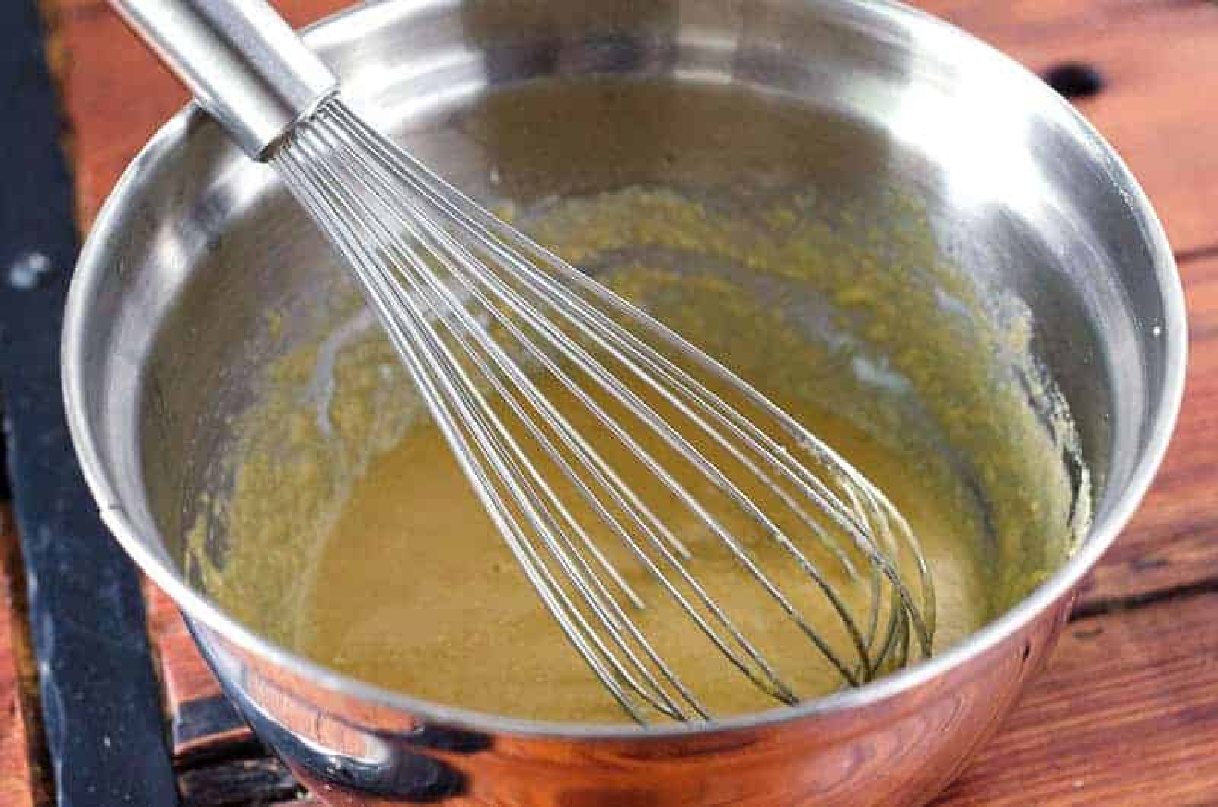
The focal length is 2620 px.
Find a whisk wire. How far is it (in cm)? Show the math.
Position in the image: (544, 536)
Edges: (283, 143), (868, 678)
Span in pixels = sqrt((868 - 283)**2 + (678 - 143)**2) = 793 px
Physical span ~ 14.0 cm
Depth = focal length * physical span / span in pixels = 2620 * 14.0 / 793 = 46.3 cm
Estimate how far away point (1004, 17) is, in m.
0.594
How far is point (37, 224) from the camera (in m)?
0.560
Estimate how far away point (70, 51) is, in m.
0.590
